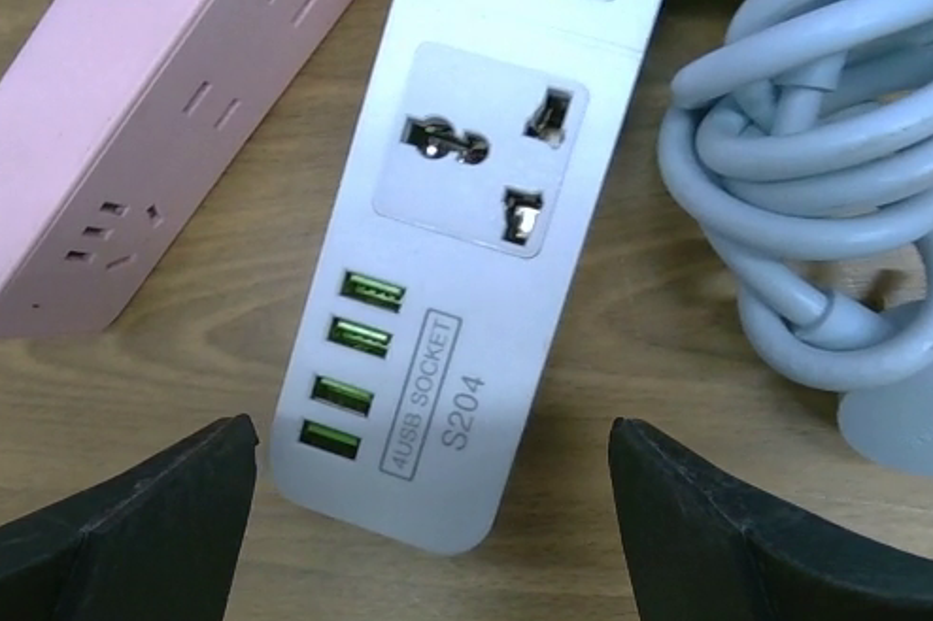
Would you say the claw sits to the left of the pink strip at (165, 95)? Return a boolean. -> false
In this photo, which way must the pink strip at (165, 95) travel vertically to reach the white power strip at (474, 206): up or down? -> down
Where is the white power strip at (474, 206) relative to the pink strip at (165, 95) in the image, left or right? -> right
